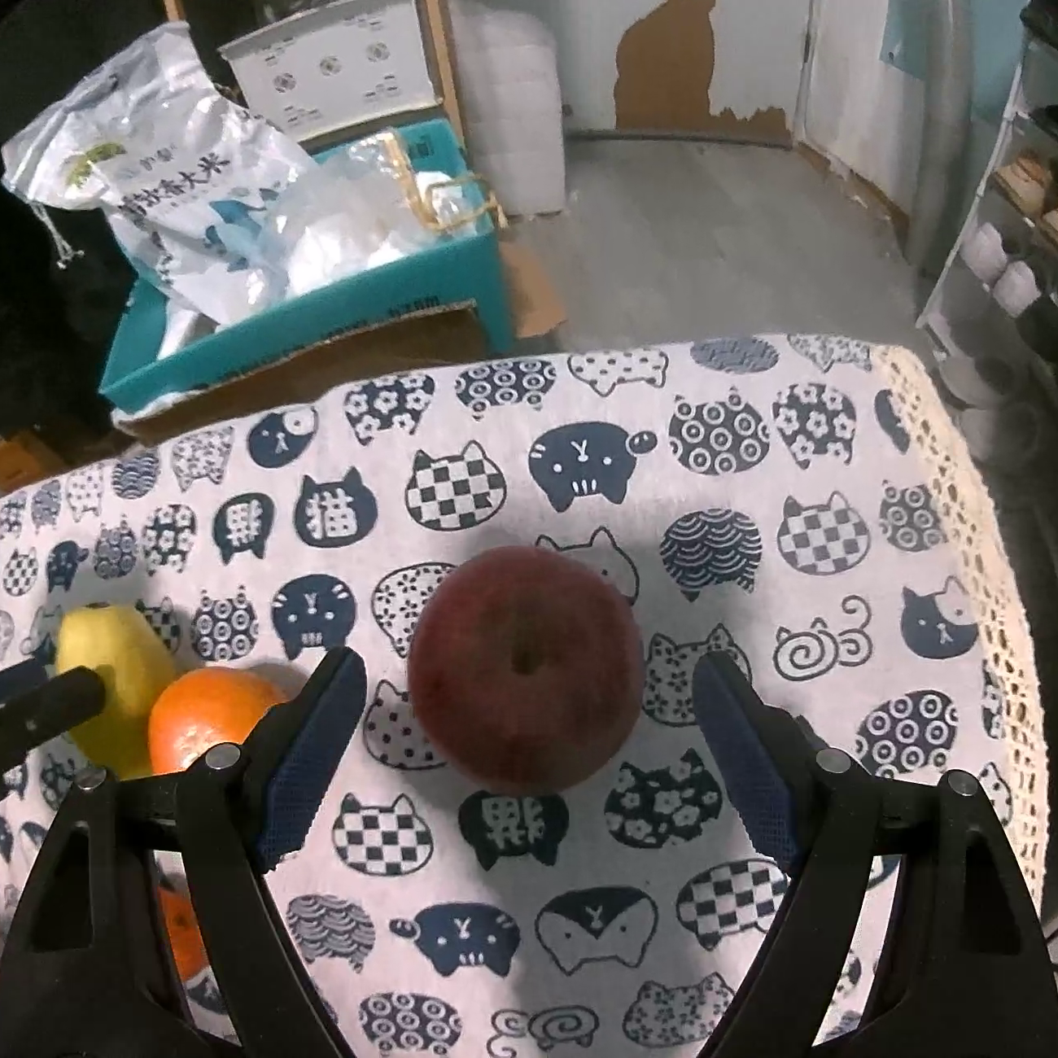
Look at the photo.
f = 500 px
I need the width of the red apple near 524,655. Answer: ~65mm
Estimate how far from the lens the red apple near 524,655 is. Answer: ~121mm
